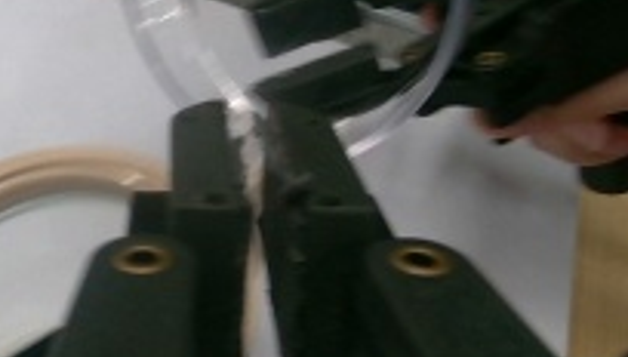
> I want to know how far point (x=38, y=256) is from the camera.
Approximately 24.1 cm.
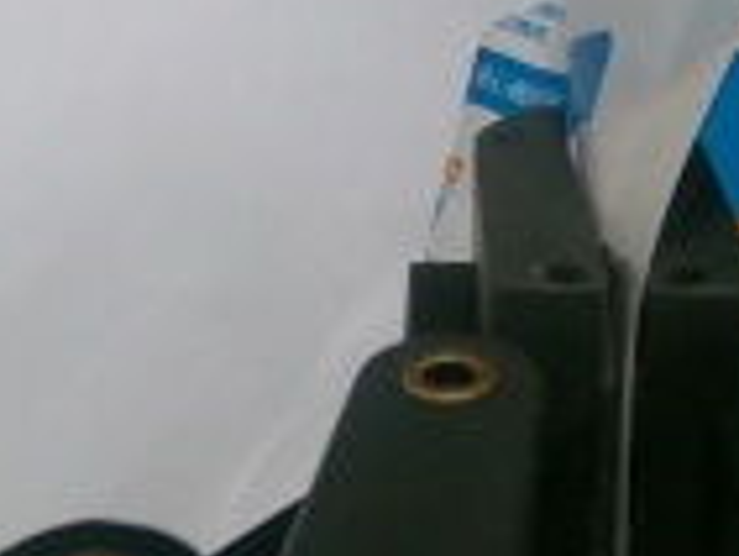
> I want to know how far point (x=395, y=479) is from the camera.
Approximately 6.8 cm.
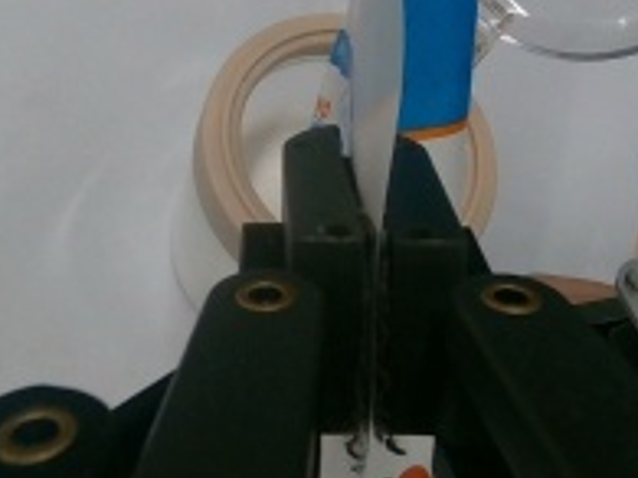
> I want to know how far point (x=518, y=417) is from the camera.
Approximately 6.4 cm.
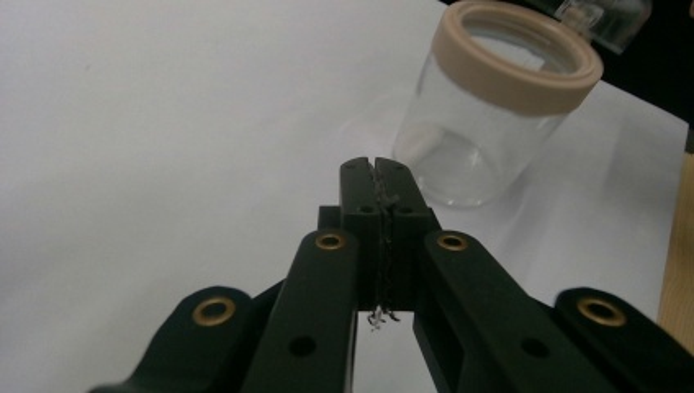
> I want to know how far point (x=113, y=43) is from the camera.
Approximately 26.6 cm.
